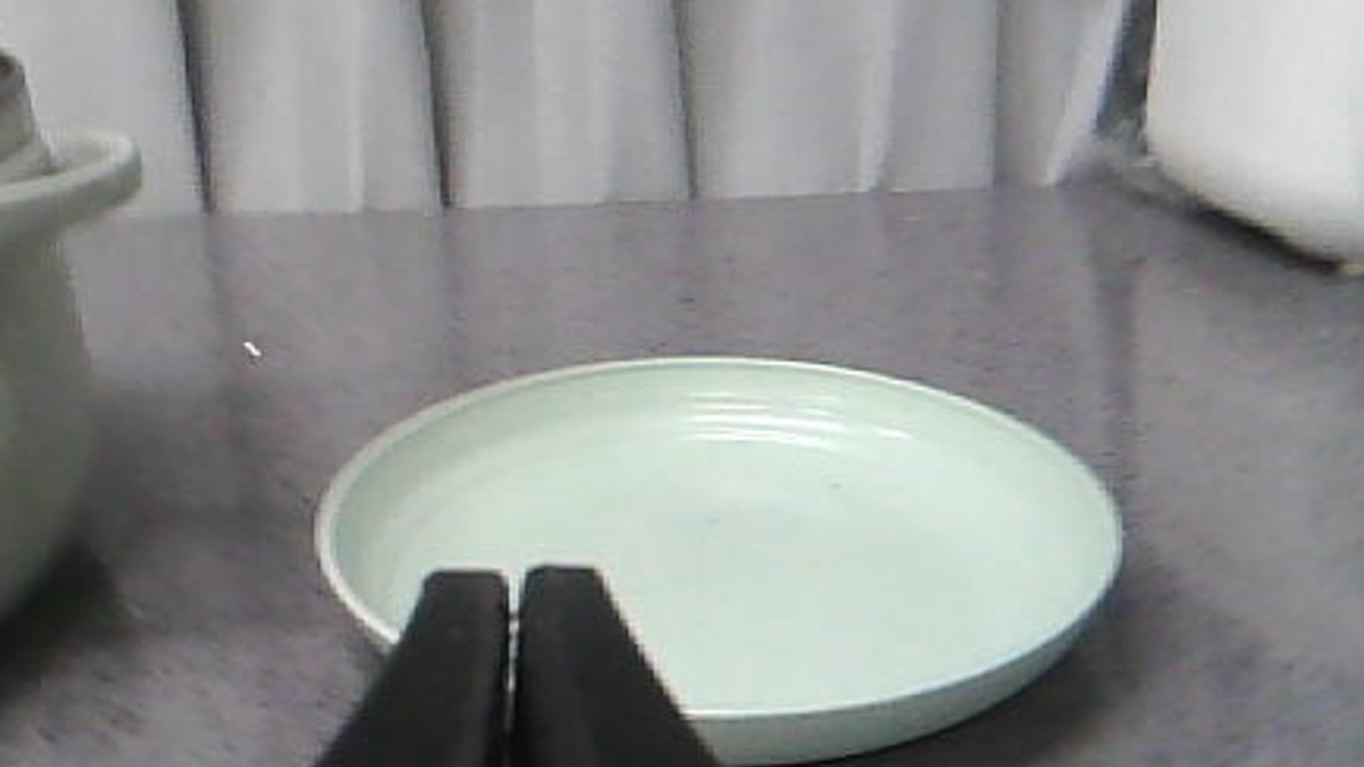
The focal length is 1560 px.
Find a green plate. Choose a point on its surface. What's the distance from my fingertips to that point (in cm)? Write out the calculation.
Where the fingertips would meet: at (518, 685), depth ≈ 12.0 cm
Green plate: at (843, 554), depth ≈ 41.6 cm
Forward = object depth - fingertip depth = 41.6 - 12.0 = 29.6 cm
Right of the fingertips ≈ 8.7 cm
Down from the fingertips ≈ 3.9 cm
Total distance = sqrt(forward^2 + right^2 + down^2) = sqrt(29.6^2 + 8.7^2 + 3.9^2) = 31.1 cm
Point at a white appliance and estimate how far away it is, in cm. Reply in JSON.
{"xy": [1340, 11], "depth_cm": 59.3}
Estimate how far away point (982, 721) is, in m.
0.353
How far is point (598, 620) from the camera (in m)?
0.105
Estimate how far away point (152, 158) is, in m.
0.812
